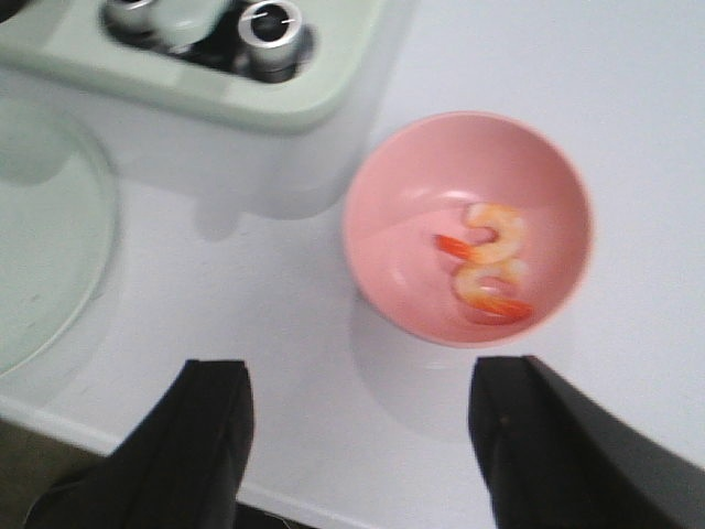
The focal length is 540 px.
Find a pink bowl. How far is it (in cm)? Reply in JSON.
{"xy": [454, 160], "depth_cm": 33.8}
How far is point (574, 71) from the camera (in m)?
0.395
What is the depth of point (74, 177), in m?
0.357
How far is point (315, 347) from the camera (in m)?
0.334
